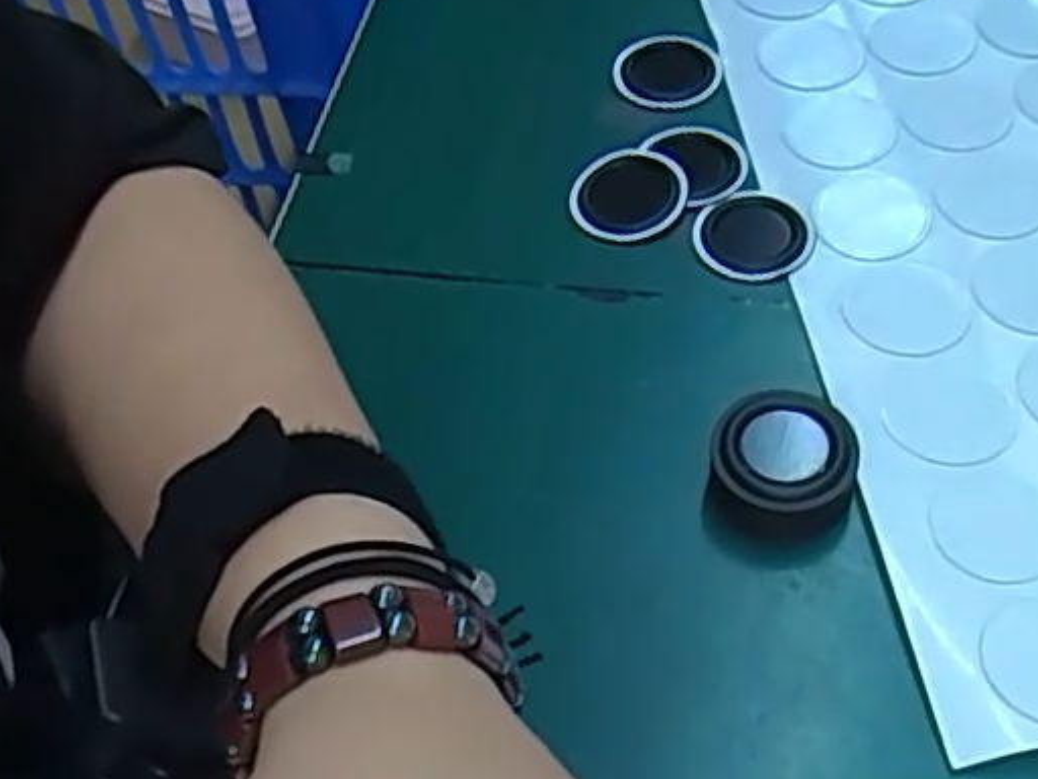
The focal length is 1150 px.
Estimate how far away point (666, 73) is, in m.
0.41
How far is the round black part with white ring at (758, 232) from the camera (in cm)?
36.7
